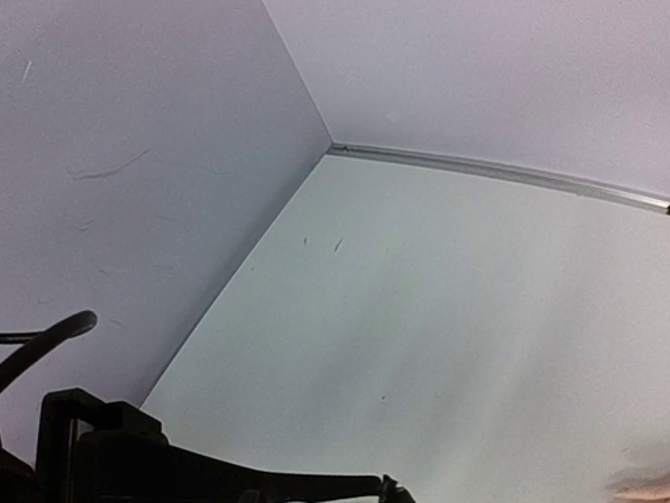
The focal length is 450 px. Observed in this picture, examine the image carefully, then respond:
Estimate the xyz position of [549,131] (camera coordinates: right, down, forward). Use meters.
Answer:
(0.309, -0.176, 0.587)

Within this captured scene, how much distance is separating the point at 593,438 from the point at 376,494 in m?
0.393

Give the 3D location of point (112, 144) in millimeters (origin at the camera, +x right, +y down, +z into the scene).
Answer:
(-297, -147, 544)

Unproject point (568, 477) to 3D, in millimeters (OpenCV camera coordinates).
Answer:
(235, 221, 367)

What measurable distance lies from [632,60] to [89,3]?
67.4cm

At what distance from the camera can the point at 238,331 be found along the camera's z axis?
2.143 ft

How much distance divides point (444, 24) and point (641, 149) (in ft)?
1.044

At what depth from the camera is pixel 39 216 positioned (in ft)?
1.589

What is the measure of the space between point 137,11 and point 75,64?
4.64 inches

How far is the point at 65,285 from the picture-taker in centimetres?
53.0

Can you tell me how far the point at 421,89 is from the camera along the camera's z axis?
0.666 m

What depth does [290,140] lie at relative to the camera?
0.805 metres

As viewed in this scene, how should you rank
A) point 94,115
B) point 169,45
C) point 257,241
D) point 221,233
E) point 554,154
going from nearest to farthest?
point 94,115, point 169,45, point 554,154, point 221,233, point 257,241

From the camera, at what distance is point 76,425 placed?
120 mm

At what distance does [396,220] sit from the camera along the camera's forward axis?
67.7 cm

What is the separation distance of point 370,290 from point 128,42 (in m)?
0.478

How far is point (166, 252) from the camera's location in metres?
0.651

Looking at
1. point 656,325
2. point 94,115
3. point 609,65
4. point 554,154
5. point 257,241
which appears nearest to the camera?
point 656,325

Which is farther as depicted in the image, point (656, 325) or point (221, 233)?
point (221, 233)

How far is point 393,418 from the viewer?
48.2 centimetres

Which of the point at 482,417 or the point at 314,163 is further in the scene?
the point at 314,163

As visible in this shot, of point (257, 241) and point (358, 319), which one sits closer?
point (358, 319)

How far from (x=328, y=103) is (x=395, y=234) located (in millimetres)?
308
